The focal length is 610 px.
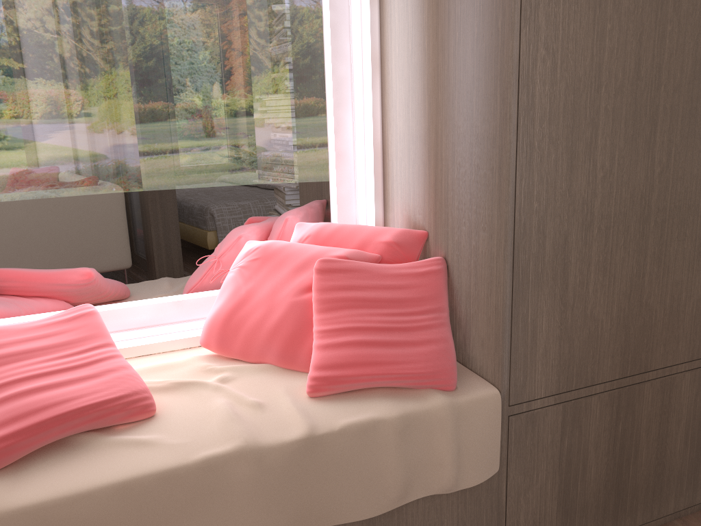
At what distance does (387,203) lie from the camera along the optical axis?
181 cm

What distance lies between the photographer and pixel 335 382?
1343 mm

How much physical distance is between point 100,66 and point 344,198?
0.77 meters

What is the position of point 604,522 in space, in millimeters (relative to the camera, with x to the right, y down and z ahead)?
(674, 688, 1609)

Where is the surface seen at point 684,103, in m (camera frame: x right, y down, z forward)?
(0.78, -0.37, 1.42)

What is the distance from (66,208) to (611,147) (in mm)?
1368

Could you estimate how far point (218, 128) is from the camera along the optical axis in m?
1.72

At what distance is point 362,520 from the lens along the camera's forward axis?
1.30 m

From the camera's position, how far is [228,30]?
1.68 metres

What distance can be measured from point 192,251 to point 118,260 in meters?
0.20

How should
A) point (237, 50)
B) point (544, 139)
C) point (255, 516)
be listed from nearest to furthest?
point (255, 516) < point (544, 139) < point (237, 50)

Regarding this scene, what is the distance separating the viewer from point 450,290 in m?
1.53

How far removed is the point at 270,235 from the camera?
6.05 feet

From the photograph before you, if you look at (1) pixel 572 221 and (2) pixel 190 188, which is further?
(2) pixel 190 188

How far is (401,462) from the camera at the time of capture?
1.29m

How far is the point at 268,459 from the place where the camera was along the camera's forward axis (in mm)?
1172

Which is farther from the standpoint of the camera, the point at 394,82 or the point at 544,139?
the point at 394,82

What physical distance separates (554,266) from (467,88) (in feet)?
1.46

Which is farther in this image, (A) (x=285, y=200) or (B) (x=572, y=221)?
(A) (x=285, y=200)

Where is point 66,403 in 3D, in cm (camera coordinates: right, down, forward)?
(-55, 27, 118)

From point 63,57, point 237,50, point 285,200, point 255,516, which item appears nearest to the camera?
point 255,516

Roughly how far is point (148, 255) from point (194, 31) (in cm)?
63

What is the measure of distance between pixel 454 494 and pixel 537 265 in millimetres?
555
